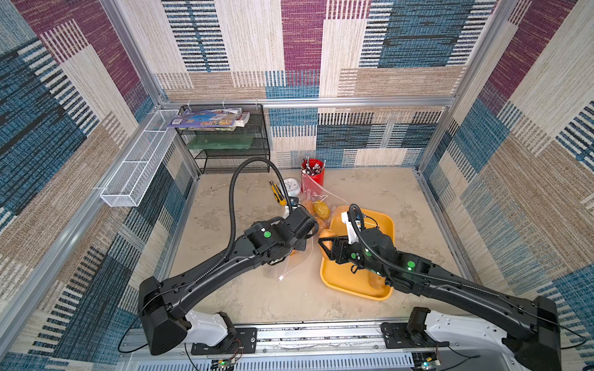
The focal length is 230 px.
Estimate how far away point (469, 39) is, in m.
0.804
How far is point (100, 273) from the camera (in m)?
0.668
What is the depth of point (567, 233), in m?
0.583
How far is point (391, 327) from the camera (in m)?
0.764
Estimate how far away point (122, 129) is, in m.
0.762
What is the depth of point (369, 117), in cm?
104.9
